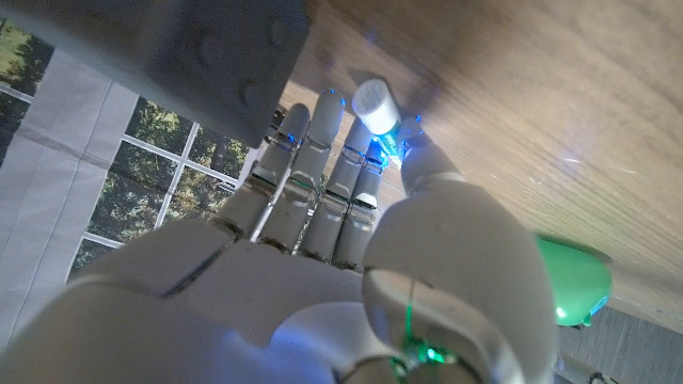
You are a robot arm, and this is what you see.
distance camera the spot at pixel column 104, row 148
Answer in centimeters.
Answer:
48 centimeters.
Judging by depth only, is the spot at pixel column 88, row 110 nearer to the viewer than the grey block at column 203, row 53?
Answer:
Nope.
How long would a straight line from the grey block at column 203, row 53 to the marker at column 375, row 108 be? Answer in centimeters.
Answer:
7 centimeters.
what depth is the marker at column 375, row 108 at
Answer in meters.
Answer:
0.11 meters.
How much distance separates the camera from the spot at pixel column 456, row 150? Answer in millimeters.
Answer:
147 millimeters.
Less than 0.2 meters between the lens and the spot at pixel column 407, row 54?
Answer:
Yep.
